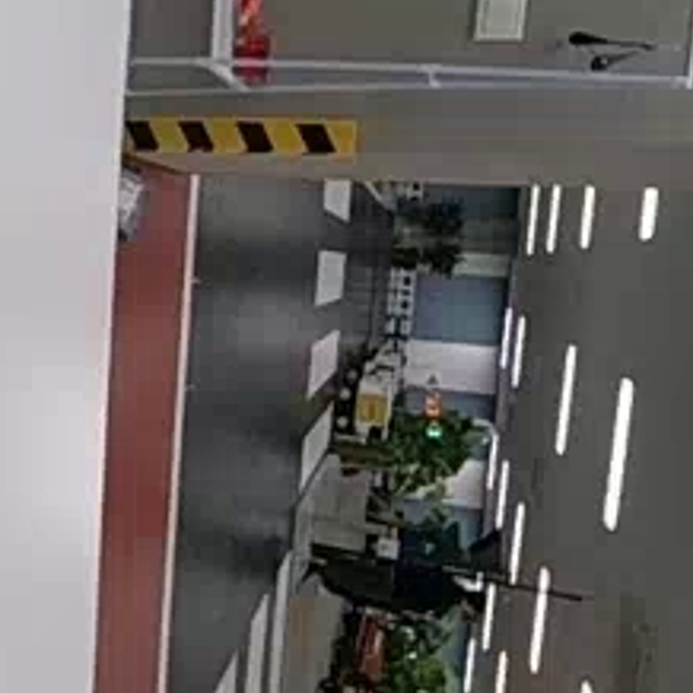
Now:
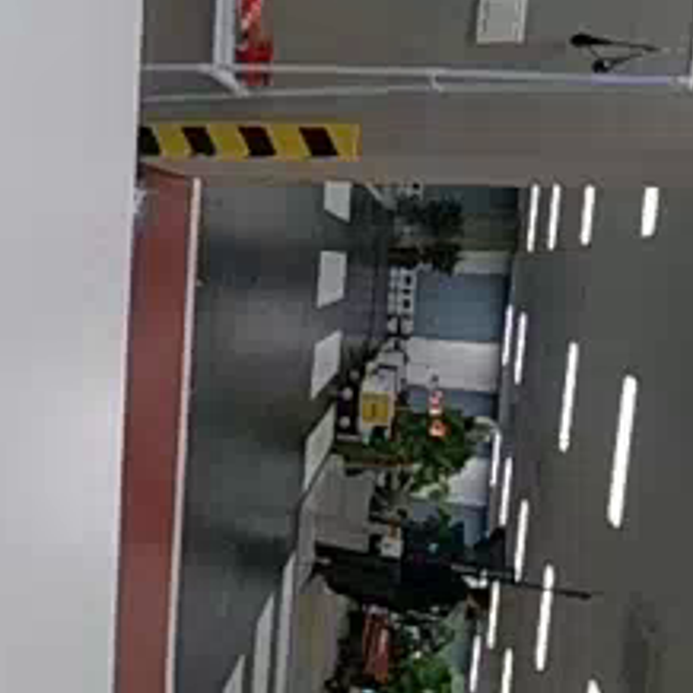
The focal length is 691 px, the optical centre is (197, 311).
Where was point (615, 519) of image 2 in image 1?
[610, 522]
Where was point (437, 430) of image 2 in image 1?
[433, 431]
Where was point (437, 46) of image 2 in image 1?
[435, 43]
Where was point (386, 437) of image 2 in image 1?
[383, 437]
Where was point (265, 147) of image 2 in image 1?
[262, 144]
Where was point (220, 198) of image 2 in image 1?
[218, 195]
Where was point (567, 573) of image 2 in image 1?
[562, 576]
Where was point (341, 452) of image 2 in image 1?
[338, 453]
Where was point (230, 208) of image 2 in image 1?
[228, 205]
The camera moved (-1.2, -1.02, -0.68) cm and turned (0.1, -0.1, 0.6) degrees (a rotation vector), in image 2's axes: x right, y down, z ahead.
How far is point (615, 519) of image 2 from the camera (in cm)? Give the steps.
Match in image 1: (610, 522)
Lens distortion: small
Without the rotation = (610, 522) rotated by (-0.1, 0.1, -0.6) degrees = (614, 519)
Disparity in x = 614 - 615 = -1 px, too small to triangulate
Estimated depth ~ 573.3 cm
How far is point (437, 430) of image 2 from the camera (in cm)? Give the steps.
Match in image 1: (433, 431)
Lens distortion: small
Without the rotation = (433, 431) rotated by (-0.1, 0.1, -0.6) degrees = (436, 430)
Disparity in x = 436 - 437 = -1 px, too small to triangulate
Estimated depth ~ 892.3 cm
